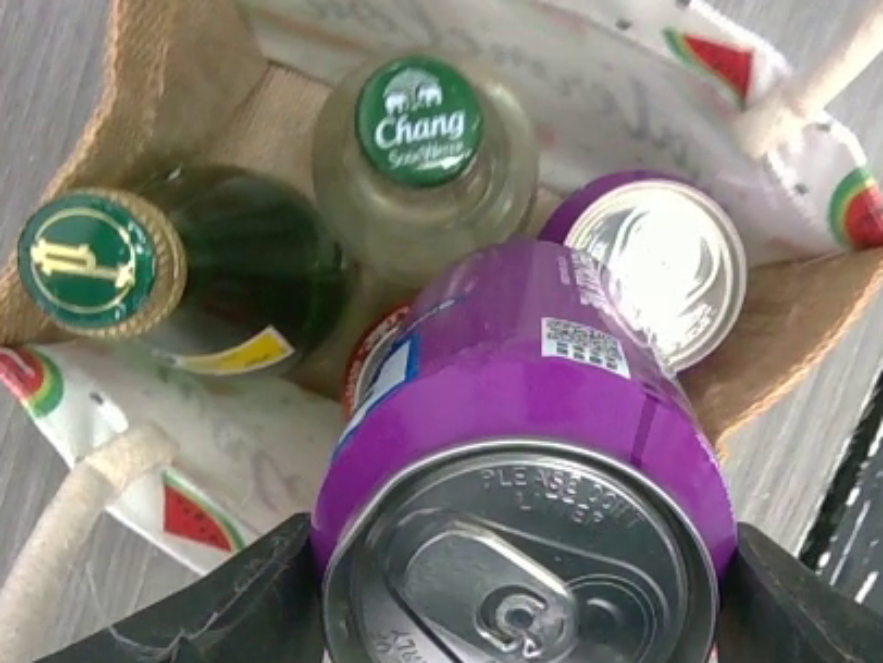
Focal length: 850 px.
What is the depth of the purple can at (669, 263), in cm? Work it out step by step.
Real span ≈ 5.6 cm
Edges: (591, 183), (731, 326)
Span in pixels = √((731 − 591)² + (326 − 183)²) = 200 px
Distance = focal length × real span / span in pixels = 850 × 5.6 / 200 = 23.8 cm
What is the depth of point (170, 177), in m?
0.219
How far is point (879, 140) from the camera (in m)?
0.353
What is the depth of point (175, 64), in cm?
21.8
